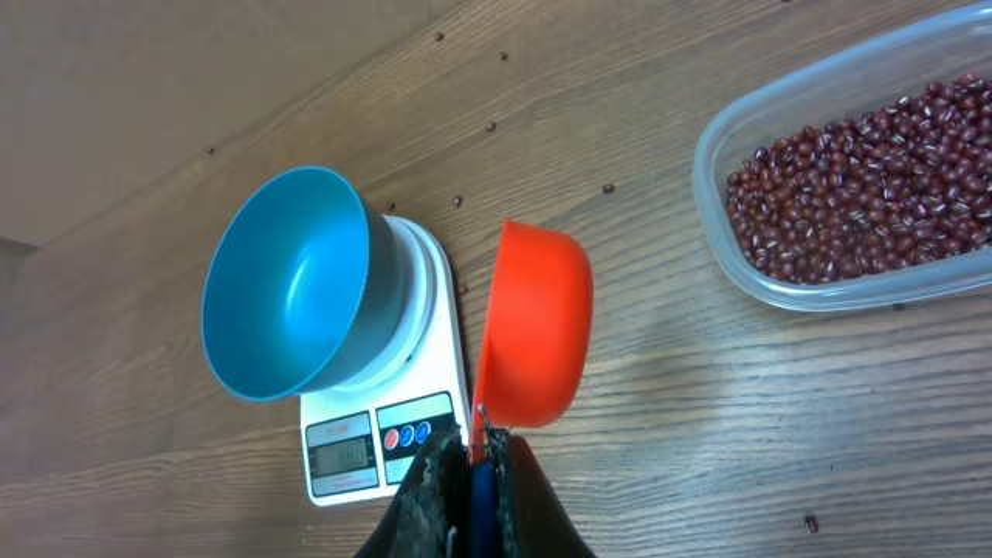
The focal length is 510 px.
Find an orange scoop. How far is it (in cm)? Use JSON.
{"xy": [538, 318], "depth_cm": 12.5}
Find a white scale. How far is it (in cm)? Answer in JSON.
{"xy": [369, 419], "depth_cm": 37.8}
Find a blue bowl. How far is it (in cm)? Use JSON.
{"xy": [304, 276], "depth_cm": 42.4}
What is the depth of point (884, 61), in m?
0.240
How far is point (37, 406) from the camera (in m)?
0.677
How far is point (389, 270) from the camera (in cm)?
33.6
